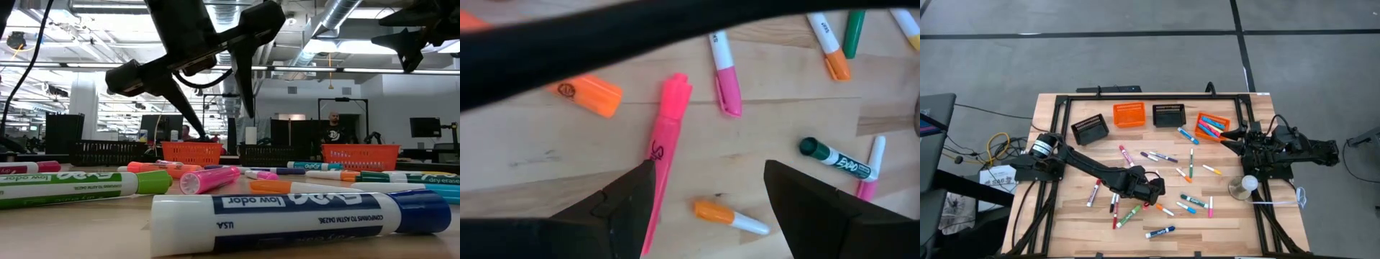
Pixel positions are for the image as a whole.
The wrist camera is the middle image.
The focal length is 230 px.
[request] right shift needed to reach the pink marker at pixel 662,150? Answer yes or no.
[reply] no
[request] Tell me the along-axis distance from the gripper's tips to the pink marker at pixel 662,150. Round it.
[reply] Looks like 4 cm.
